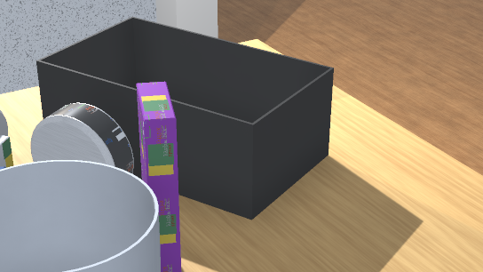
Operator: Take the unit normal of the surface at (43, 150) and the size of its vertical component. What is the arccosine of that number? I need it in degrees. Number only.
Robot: 90
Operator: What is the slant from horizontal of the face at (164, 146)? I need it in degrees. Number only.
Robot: 90
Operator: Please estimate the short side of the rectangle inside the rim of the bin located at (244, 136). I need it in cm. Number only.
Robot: 13.3
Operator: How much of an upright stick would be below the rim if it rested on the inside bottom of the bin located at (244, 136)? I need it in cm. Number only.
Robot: 8.7
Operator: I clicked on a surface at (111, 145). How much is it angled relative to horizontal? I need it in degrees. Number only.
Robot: 58
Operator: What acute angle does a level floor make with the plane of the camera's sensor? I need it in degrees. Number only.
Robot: 63
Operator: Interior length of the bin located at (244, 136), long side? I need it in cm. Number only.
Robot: 22.5
